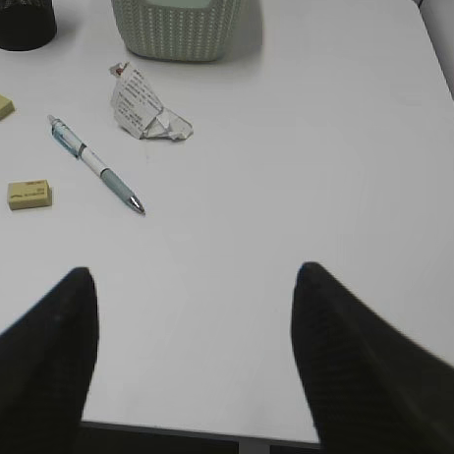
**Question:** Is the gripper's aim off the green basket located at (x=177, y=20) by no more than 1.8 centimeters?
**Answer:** No.

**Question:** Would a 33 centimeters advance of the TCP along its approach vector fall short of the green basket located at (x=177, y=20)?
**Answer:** Yes.

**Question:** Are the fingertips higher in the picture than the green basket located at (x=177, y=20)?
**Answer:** No.

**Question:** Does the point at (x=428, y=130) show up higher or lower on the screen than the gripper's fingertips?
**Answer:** Higher.

